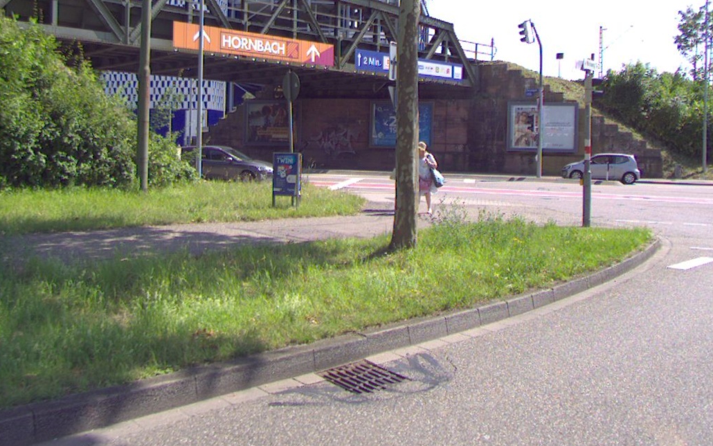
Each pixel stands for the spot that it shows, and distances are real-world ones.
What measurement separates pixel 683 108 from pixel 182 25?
30890 millimetres

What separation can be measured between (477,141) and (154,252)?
117 feet

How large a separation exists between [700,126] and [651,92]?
3331mm

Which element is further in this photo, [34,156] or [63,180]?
[63,180]

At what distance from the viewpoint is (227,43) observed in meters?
28.6

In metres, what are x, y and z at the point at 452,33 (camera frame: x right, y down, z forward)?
(5.55, -10.63, 40.00)

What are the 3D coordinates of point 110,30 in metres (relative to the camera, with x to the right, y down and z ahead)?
(-9.54, -7.16, 25.30)

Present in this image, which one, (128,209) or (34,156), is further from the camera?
(34,156)

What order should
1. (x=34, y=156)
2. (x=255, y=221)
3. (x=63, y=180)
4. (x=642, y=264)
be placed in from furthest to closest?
(x=63, y=180) > (x=34, y=156) > (x=255, y=221) > (x=642, y=264)

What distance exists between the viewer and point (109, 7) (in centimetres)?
2561

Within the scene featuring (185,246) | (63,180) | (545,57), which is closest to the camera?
(185,246)

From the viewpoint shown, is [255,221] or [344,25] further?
[344,25]

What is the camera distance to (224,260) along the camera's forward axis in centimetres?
780

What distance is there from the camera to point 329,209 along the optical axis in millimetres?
14557

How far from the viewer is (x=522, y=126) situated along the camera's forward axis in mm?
41197

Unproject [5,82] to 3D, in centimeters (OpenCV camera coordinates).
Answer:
(-782, -297, 1440)

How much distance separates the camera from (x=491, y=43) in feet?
141

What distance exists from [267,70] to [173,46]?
1115cm

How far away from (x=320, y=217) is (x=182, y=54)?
2136cm

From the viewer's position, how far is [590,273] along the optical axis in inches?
334

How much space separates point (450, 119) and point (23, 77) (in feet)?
97.3

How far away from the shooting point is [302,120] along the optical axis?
143 ft

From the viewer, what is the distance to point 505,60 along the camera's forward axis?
41508 mm
